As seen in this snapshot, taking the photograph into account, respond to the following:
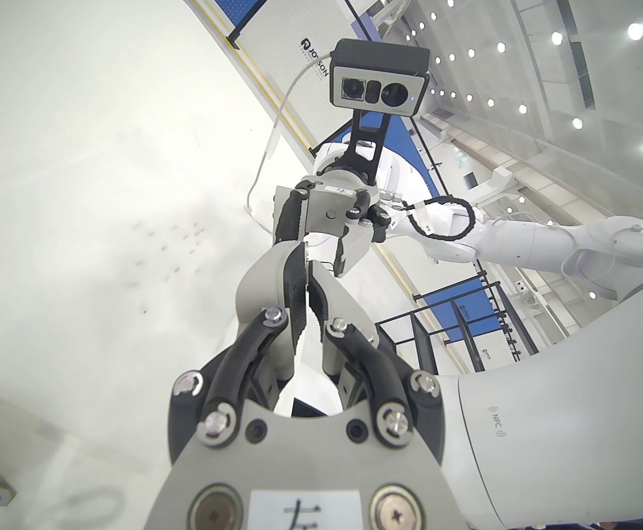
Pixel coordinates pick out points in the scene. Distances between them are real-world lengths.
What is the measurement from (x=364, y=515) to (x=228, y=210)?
0.341 m

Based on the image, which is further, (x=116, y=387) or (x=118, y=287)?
(x=118, y=287)

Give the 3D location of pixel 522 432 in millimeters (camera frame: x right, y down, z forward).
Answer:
(264, 211, 278)

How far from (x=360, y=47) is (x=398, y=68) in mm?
31

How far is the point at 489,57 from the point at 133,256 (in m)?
7.328

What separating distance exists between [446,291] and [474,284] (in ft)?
1.335

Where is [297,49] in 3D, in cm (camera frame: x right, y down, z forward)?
(-14.2, -194.2, 206.9)

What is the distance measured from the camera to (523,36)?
3745mm

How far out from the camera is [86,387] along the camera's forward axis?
149 mm

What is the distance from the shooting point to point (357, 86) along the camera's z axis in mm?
163

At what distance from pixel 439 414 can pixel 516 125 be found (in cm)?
745.6

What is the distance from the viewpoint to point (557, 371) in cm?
30.1

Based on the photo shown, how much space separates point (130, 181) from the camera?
0.230 m

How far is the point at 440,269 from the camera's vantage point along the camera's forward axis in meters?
3.668

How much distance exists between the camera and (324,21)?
1.916 m

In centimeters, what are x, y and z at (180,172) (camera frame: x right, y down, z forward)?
(-16.1, -11.2, 28.7)

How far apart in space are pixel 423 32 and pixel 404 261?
19.524ft

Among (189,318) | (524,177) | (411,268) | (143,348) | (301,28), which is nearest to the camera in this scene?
(143,348)

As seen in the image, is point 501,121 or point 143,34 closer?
point 143,34

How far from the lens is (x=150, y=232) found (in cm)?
22.8

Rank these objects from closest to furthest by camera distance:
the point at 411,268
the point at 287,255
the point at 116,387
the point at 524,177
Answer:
the point at 287,255
the point at 116,387
the point at 411,268
the point at 524,177

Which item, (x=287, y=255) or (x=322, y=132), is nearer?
(x=287, y=255)

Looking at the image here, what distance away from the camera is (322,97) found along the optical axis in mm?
2298
